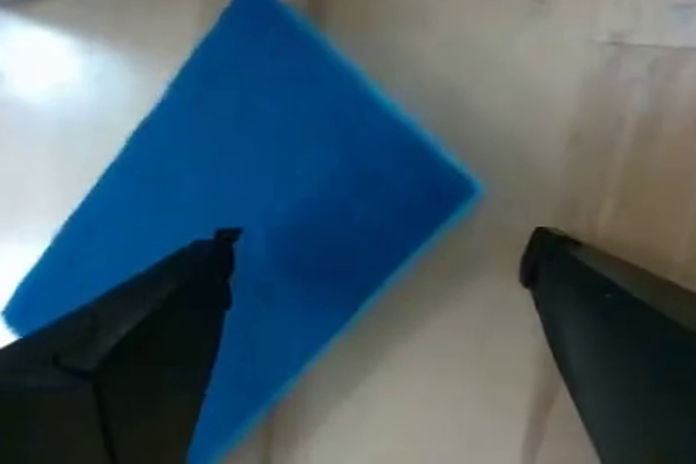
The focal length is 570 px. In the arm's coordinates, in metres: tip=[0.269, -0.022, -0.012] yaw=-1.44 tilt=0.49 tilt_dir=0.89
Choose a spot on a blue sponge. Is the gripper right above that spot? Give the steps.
Blue sponge: pixel (278, 201)
Where the gripper would land: (386, 254)
Error right in the image: about -0.018 m
Error up in the image: about 0.010 m
Image right, in the arm's axes = (cos(yaw), sin(yaw)) = (cos(-1.44), sin(-1.44)) = (0.130, -0.991)
Image up, in the arm's axes = (-sin(yaw), cos(yaw)) = (0.991, 0.130)
Move = error right * image right + error up * image up = -0.018 * (0.130, -0.991) + 0.010 * (0.991, 0.130) = (0.008, 0.019) m
New position = tip + move = (0.269, -0.022) + (0.008, 0.019) = (0.277, -0.003) m
Distance to move = sqrt(0.008^2 + 0.019^2) = 0.021 m
Lined up (within 0.02 m)? 0.021 >= 0.02, so no
